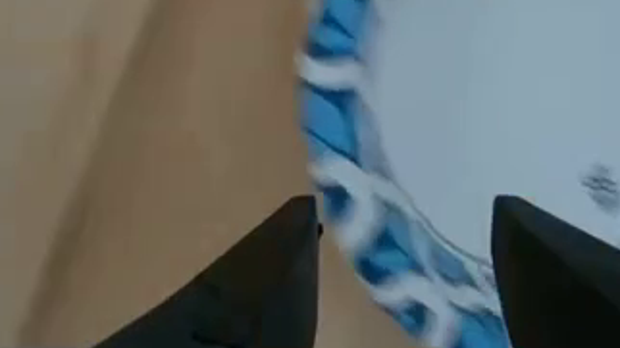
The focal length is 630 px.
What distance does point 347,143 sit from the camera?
15.7 cm

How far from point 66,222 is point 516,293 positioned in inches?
5.57

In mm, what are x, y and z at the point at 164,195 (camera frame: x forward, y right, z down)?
(195, -44, 6)

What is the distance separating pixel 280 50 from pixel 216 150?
0.123 ft

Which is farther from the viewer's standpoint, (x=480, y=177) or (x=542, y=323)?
(x=480, y=177)

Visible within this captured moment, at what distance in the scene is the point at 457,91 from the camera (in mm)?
204

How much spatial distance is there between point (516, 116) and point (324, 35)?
8.7 cm

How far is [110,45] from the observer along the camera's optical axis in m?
0.190

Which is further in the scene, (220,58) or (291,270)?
(220,58)

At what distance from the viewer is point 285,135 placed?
200 mm

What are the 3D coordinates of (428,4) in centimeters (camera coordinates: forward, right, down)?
(20.3, 4.0, -5.7)

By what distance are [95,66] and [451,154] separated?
11.5cm

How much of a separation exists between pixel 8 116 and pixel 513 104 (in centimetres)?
15.8

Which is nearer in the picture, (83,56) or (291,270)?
(291,270)

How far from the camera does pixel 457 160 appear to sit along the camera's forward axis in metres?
0.204

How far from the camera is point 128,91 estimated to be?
0.627ft

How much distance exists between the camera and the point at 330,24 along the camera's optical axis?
0.156m

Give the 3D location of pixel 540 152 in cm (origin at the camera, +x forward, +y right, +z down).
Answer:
(21.0, 8.0, -0.7)

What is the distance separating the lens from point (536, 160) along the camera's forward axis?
21.0cm

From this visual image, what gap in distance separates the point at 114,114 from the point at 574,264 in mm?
150

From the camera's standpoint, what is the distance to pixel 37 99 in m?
0.187
